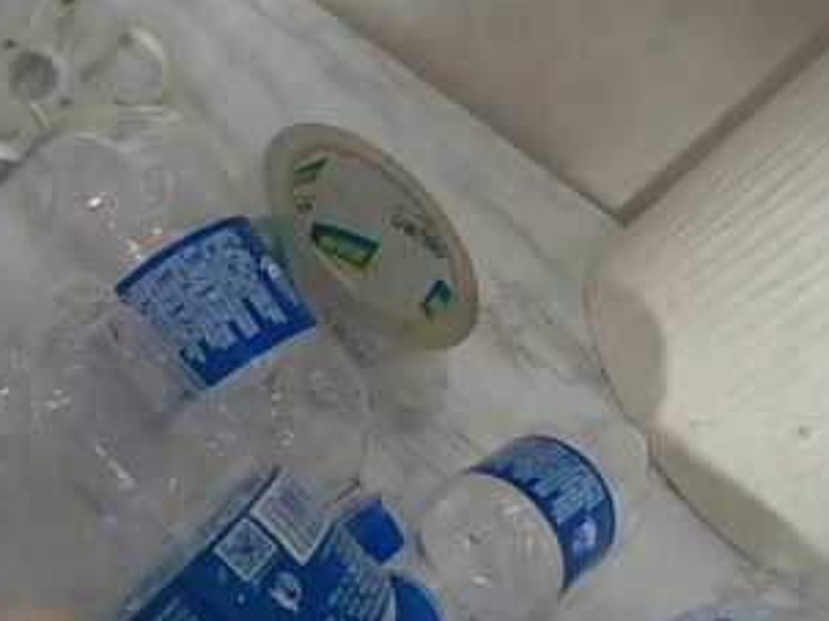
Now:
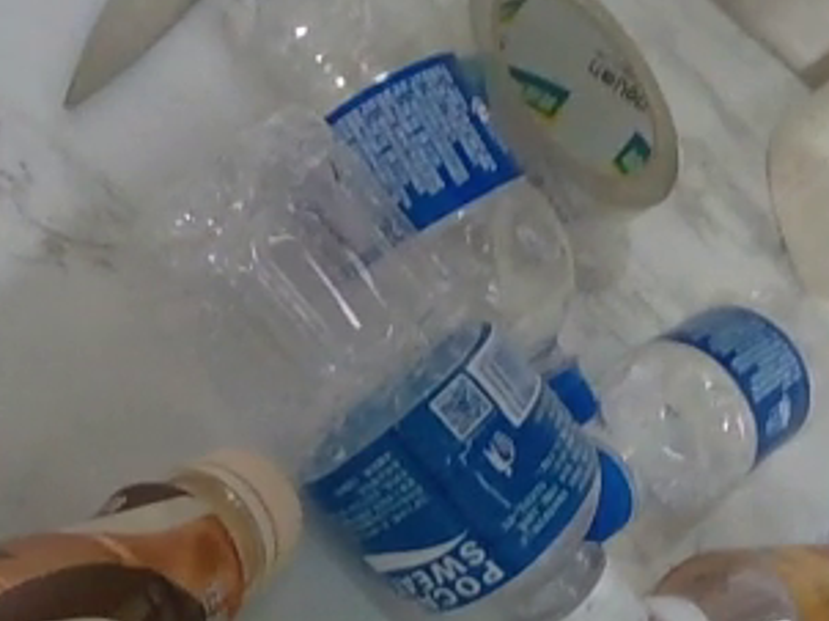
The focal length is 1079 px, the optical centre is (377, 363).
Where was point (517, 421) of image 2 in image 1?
[302, 559]
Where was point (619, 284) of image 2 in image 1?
[437, 421]
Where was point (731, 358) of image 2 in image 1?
[533, 485]
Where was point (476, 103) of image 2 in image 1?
[265, 261]
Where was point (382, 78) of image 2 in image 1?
[172, 243]
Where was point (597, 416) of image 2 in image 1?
[410, 548]
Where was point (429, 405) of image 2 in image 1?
[214, 549]
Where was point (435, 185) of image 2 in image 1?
[226, 339]
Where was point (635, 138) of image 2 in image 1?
[438, 284]
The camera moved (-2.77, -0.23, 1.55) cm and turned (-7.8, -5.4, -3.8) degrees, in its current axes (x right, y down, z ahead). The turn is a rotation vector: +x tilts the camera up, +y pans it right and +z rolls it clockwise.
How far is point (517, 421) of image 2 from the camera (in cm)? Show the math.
Same point in image 1: (302, 559)
Lens distortion: small
Without the rotation = (302, 559) rotated by (7.8, 5.4, 3.8) degrees = (396, 408)
Shift in x = 396 - 517 = -121 px
Pixels from centre = 396 - 377 = 19 px
Depth = (focal length * move right - pixels from centre * move ahead) / shift = (1079 * (-2.77) - 19 * 1.55) / (-121) = (-2988.83 - 29.45) / (-121) = -3018.28 / (-121) = 24.9 cm
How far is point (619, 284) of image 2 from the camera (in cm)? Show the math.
Same point in image 1: (437, 421)
Lens distortion: small
Without the rotation = (437, 421) rotated by (7.8, 5.4, 3.8) degrees = (541, 281)
Shift in x = 541 - 619 = -78 px
Pixels from centre = 541 - 377 = 164 px
Depth = (focal length * move right - pixels from centre * move ahead) / shift = (1079 * (-2.77) - 164 * 1.55) / (-78) = (-2988.83 - 254.2) / (-78) = -3243.03 / (-78) = 41.6 cm
